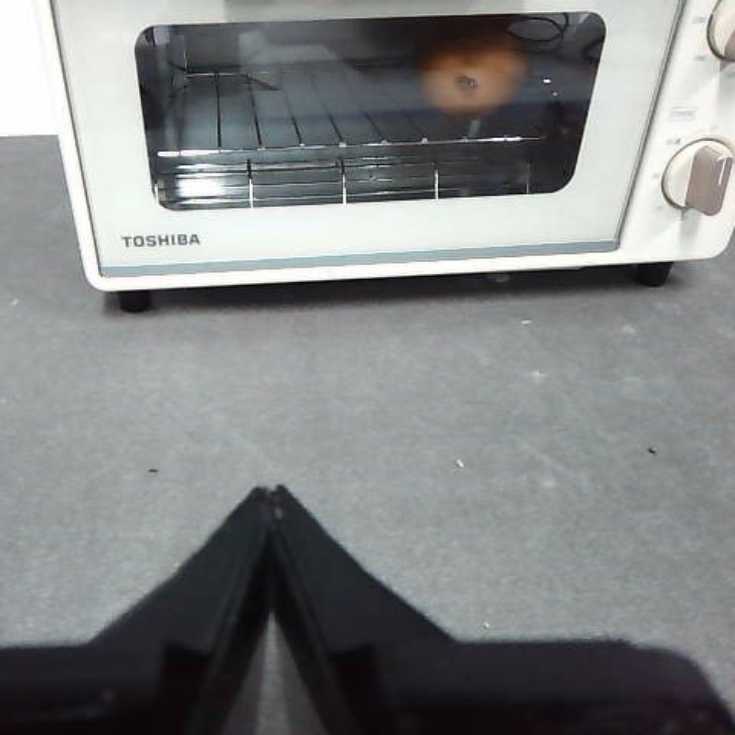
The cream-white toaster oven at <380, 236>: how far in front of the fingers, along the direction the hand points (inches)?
about 10.8 in
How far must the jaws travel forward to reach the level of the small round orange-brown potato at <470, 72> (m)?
about 0.258 m
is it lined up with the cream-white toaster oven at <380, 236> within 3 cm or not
no
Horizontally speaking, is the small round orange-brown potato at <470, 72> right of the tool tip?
yes
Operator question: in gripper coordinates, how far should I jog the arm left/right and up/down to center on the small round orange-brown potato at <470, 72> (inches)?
right by 3.8 in; up by 3.4 in
